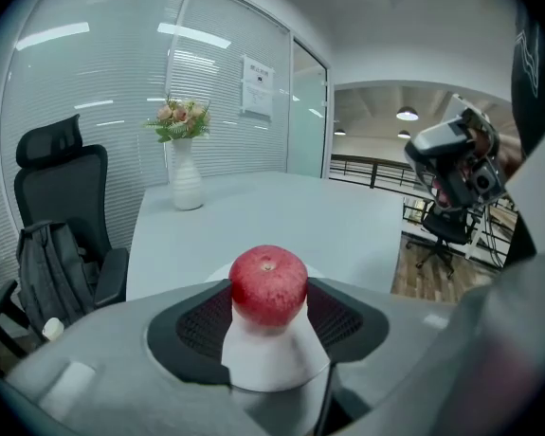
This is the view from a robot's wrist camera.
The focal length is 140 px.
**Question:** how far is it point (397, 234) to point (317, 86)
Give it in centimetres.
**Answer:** 220.8

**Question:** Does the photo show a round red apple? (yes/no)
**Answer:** yes

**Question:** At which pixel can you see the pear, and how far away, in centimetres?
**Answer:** not in the image

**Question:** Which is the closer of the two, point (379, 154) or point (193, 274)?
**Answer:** point (193, 274)

